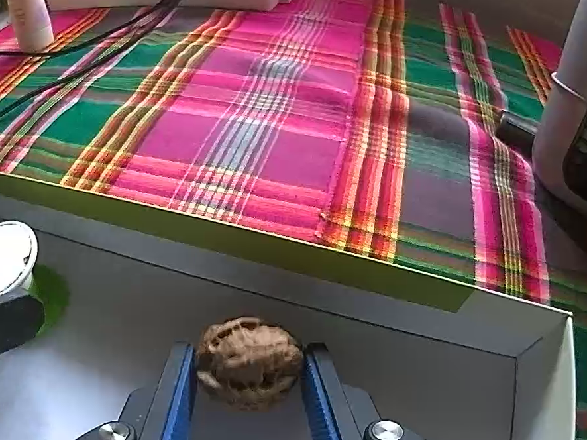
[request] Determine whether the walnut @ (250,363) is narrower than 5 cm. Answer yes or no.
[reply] yes
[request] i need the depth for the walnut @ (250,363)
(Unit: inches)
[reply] 4.1
